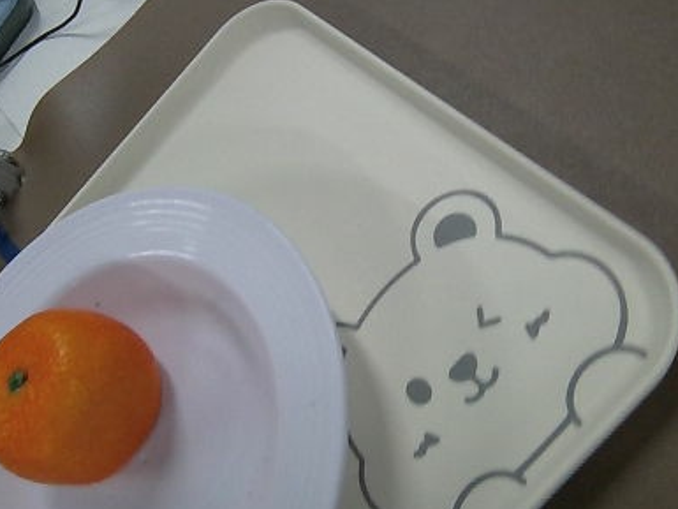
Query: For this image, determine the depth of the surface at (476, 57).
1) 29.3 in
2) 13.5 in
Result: 2)
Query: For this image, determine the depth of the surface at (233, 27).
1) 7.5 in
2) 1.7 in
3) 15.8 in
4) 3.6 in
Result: 3)
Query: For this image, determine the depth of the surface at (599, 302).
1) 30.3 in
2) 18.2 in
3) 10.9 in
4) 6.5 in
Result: 3)
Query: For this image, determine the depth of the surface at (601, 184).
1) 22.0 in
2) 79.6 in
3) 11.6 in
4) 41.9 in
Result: 3)
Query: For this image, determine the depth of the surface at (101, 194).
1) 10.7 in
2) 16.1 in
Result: 2)
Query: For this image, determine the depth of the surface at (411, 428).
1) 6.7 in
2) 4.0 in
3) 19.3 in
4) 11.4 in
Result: 4)
